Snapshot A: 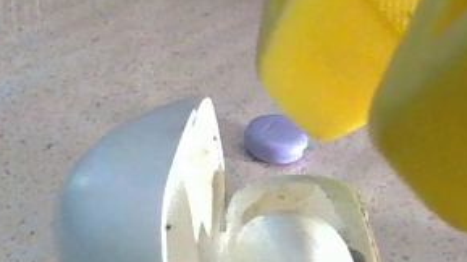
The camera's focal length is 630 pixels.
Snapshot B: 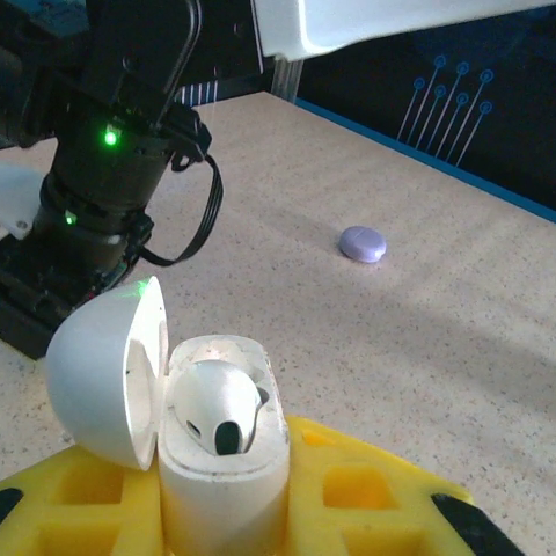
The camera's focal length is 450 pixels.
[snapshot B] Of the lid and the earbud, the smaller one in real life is the earbud.
